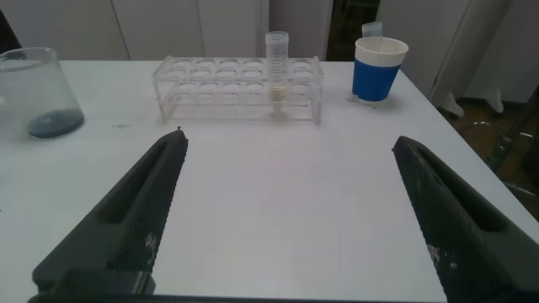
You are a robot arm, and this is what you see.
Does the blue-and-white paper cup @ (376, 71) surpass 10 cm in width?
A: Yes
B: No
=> B
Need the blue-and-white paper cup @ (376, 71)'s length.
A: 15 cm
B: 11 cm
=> B
